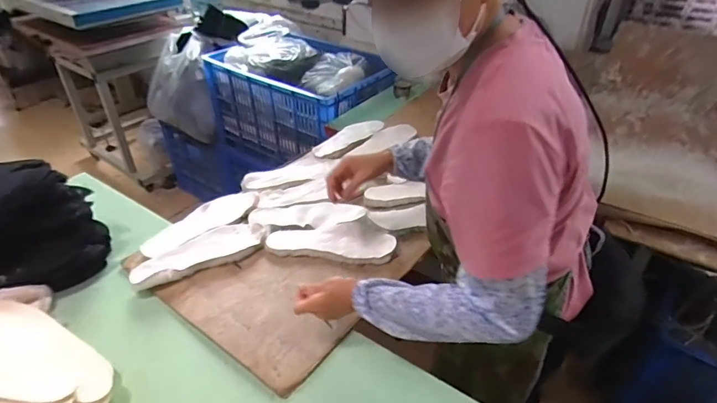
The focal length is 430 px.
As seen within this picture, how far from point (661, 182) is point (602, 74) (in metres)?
0.499

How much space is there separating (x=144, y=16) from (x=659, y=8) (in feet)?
6.293

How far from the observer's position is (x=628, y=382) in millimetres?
1140

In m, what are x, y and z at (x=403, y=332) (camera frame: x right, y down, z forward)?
(0.066, 0.193, 0.637)

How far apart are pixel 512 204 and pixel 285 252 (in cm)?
54.4

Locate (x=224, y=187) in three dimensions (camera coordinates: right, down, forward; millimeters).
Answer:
(-626, -66, 2030)

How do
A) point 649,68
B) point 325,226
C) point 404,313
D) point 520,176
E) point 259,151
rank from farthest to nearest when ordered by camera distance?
point 259,151, point 649,68, point 325,226, point 404,313, point 520,176

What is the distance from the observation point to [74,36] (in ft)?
5.938

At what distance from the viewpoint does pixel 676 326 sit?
99.8 cm

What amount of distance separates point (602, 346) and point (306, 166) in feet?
2.528

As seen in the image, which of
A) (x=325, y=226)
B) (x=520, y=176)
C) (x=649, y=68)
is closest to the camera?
(x=520, y=176)

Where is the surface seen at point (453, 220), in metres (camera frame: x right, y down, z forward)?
(0.115, 0.023, 0.524)

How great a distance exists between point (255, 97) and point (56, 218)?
0.891 m

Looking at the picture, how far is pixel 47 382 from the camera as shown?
592 mm

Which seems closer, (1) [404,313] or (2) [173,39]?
(1) [404,313]

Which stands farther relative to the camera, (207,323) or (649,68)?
(649,68)

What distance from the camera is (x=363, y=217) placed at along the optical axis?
3.131 feet

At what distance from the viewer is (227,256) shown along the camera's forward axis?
0.880 m

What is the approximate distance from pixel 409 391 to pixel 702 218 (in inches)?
30.08

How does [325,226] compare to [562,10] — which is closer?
[325,226]

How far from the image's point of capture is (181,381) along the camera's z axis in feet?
2.276

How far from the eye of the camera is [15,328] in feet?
2.000

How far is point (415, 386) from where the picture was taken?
0.669 m
